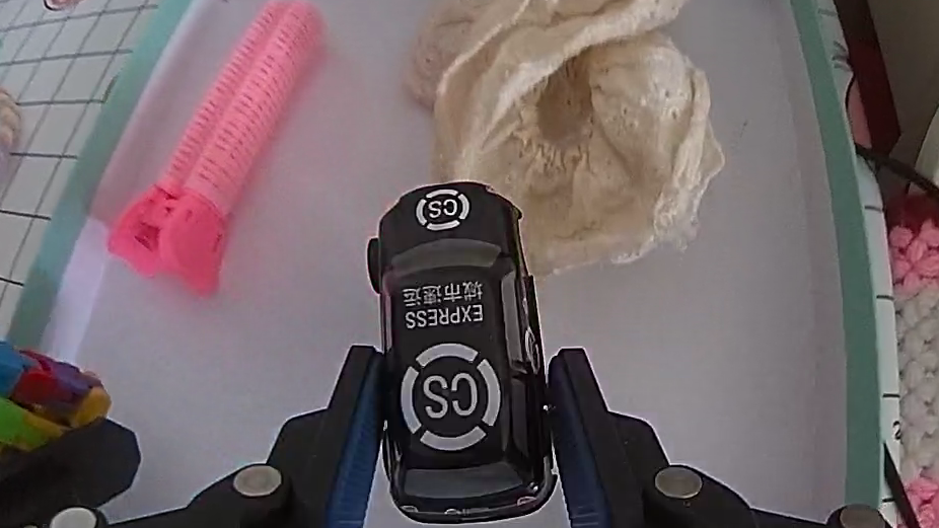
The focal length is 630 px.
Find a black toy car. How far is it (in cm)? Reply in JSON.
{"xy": [459, 348], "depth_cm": 9.6}
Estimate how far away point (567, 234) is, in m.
0.138
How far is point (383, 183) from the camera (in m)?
0.171
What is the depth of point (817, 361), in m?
0.130
